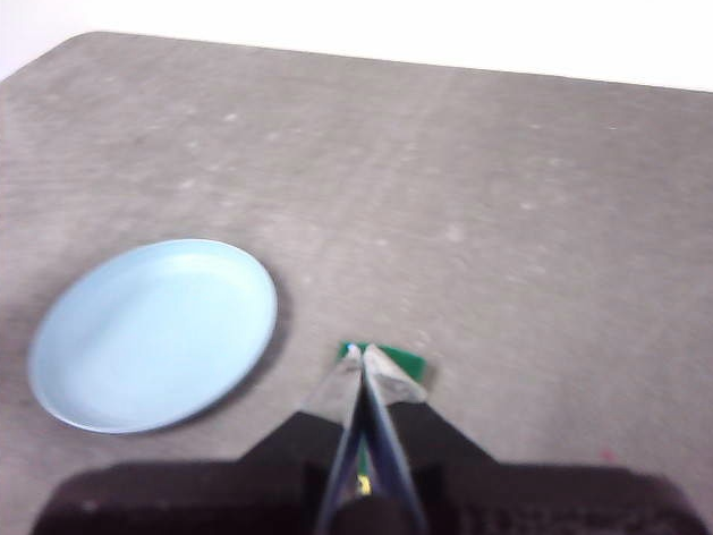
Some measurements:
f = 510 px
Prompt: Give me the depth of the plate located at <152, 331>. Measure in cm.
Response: approximately 45.7 cm

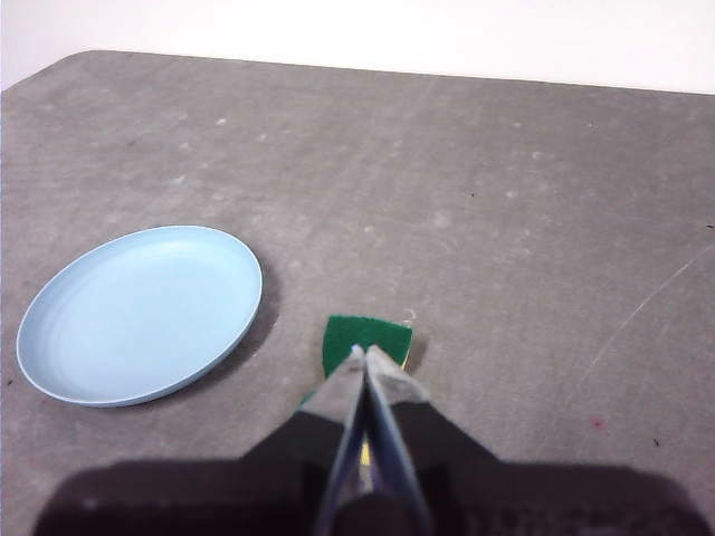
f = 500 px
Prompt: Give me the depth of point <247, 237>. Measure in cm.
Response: approximately 52.1 cm

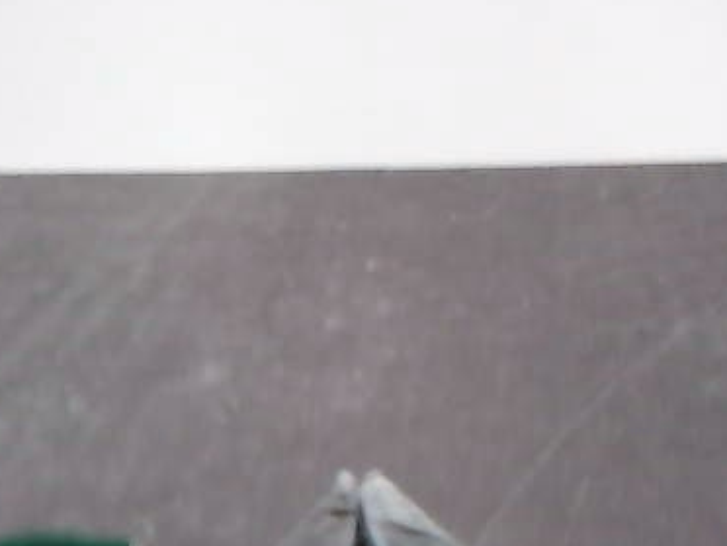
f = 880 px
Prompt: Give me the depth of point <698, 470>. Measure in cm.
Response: approximately 40.8 cm

